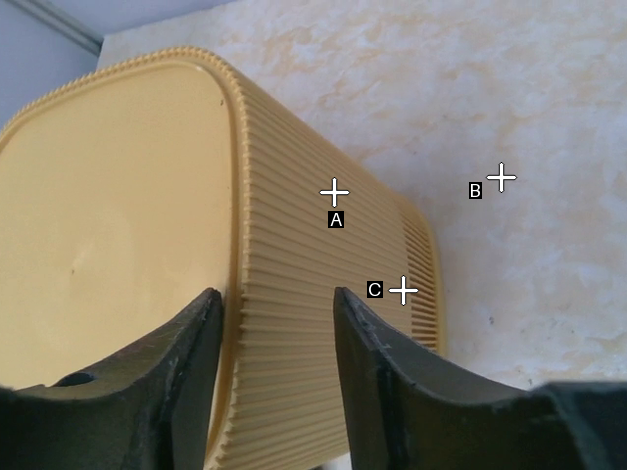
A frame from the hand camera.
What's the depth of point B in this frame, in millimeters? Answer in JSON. {"value_mm": 403}
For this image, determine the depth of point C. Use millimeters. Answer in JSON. {"value_mm": 297}
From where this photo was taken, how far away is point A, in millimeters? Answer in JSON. {"value_mm": 223}
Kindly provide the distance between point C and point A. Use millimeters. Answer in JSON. {"value_mm": 108}
